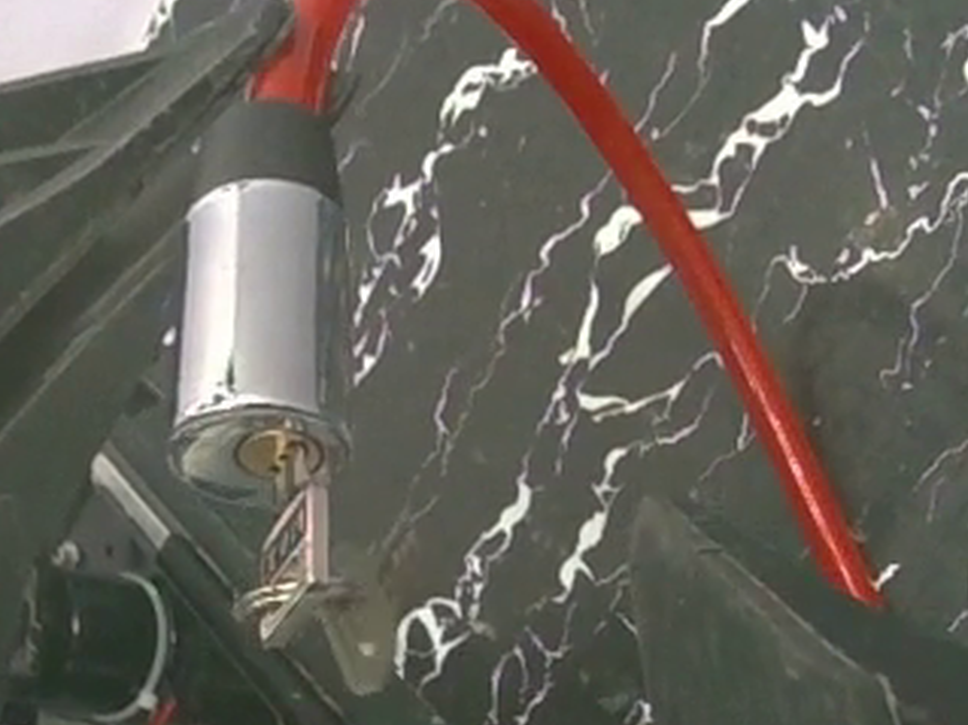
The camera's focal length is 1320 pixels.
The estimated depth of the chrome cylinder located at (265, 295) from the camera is 6.8 in.
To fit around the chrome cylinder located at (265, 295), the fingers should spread 0.9 in.
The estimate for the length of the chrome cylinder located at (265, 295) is 1.8 in.
